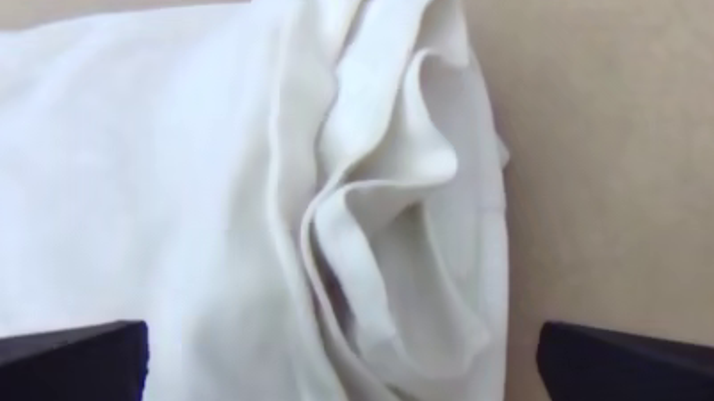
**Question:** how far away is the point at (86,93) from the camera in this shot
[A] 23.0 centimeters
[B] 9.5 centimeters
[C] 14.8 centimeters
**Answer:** [C]

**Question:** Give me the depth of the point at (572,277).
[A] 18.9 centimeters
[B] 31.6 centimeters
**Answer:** [A]

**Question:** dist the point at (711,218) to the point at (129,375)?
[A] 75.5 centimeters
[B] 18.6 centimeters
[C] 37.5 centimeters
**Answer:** [B]

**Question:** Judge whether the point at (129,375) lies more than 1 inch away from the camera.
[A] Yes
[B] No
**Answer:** [A]

